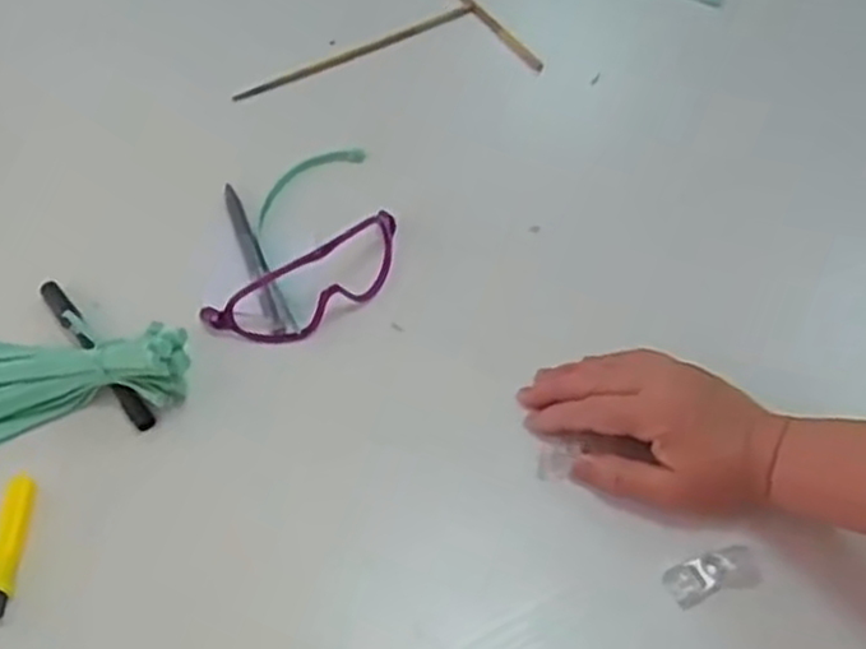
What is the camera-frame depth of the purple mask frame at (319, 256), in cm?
65.7
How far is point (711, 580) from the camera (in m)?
0.542
